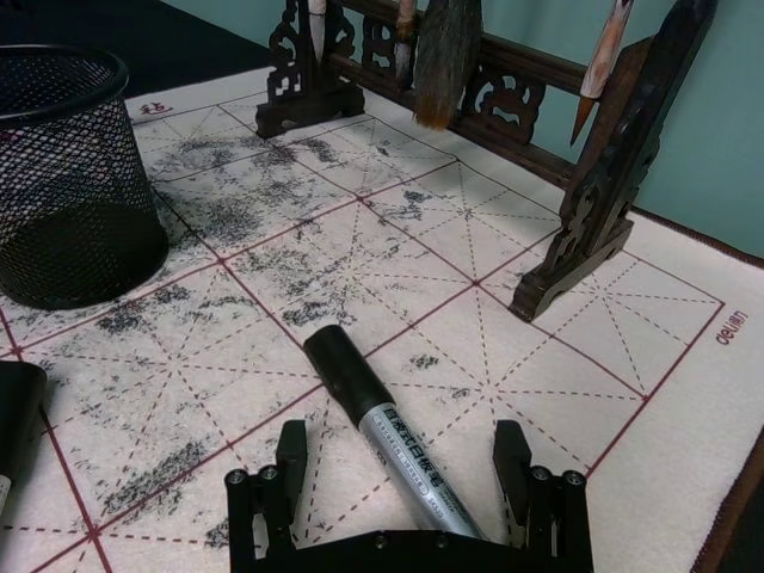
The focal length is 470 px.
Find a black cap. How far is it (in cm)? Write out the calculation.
Location: (343, 369)
Endpoints: (326, 387), (365, 360)
Apparent size = sqrt((365 - 326)^2 + (387 - 360)^2) = 47 px
Real size: about 2.0 cm
Distance = focal length * real size / apparent size = 470 * 2.0 / 47 = 20.0 cm
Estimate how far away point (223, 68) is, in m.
0.475
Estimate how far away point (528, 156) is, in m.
0.255
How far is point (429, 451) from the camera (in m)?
0.186
